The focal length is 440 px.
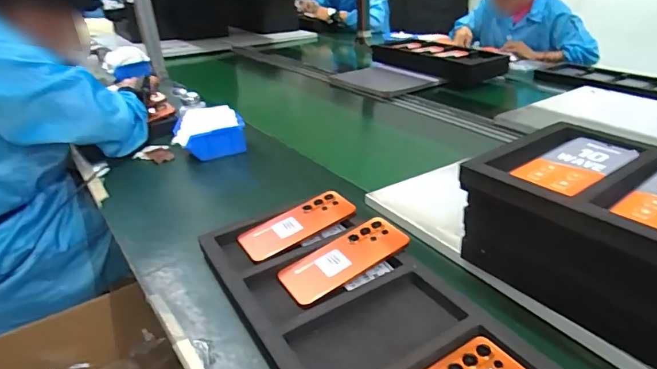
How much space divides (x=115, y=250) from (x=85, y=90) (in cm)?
41.7

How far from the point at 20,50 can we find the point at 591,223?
3.218 ft

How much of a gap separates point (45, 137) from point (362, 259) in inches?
28.30

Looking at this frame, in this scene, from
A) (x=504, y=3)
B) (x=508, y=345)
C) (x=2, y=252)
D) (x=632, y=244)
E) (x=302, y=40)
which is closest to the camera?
(x=632, y=244)

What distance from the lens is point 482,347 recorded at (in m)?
0.431

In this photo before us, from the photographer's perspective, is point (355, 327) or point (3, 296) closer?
point (355, 327)

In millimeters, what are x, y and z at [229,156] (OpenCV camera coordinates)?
(-207, -59, 968)

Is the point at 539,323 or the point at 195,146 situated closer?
the point at 539,323

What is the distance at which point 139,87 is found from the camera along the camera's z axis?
1.102 metres

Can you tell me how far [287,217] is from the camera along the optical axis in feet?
2.226

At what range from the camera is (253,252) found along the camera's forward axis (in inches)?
24.88

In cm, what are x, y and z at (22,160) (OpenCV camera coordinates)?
(-61.5, -4.7, 96.3)

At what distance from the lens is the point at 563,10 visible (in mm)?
1748

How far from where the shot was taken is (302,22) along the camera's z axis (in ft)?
8.141

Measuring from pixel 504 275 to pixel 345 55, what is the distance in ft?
6.818

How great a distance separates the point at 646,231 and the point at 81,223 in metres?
1.133

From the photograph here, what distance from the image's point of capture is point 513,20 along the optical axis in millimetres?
1763

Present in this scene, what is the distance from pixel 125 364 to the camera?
1005 mm

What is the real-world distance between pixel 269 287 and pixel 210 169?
44.8 centimetres

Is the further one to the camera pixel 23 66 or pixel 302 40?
pixel 302 40

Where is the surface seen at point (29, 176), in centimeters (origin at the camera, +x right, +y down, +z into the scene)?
(-62.6, -1.5, 99.9)

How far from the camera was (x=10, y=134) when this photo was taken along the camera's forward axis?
36.06 inches

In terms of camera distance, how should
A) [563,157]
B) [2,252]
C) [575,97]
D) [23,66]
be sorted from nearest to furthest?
[563,157]
[23,66]
[2,252]
[575,97]
